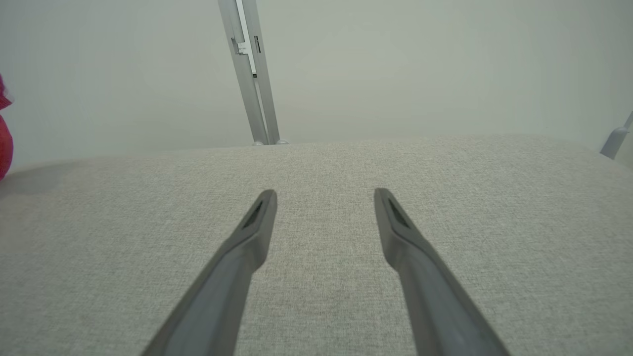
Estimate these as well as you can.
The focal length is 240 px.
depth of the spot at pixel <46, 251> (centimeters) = 21.0
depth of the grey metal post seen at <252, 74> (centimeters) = 59.6
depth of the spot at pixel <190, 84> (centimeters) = 61.1
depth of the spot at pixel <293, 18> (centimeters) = 52.3
